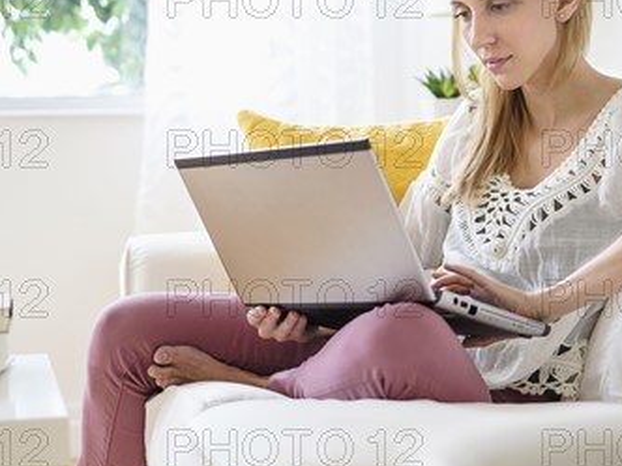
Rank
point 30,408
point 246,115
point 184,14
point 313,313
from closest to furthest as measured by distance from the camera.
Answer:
point 30,408
point 313,313
point 246,115
point 184,14

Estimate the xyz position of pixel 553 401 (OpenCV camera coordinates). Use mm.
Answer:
(340, 237, 2093)

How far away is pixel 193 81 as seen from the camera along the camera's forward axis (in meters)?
4.04

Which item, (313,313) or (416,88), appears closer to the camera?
(313,313)

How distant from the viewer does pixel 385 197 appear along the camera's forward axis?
1869mm

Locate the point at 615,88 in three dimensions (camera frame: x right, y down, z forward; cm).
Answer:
(46, -22, 223)

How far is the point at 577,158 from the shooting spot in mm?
2160

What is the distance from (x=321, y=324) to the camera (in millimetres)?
2219

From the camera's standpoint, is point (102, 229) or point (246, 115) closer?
point (246, 115)

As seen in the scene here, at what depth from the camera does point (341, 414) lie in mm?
1801

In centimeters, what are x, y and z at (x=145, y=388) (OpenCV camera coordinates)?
(-26, 24, 233)

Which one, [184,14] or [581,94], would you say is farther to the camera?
[184,14]

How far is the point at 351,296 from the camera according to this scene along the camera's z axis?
2.03 meters

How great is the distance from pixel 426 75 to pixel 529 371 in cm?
200

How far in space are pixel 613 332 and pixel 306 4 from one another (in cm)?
225

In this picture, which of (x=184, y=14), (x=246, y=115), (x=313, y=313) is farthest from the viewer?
(x=184, y=14)

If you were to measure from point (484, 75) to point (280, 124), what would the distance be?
2.37 feet

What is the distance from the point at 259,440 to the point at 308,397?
1.09 feet

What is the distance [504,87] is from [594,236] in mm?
304

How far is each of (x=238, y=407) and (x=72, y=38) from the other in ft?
8.55

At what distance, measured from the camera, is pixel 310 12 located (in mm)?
4090

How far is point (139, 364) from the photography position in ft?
7.60

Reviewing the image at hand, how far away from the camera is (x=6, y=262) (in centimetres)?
411
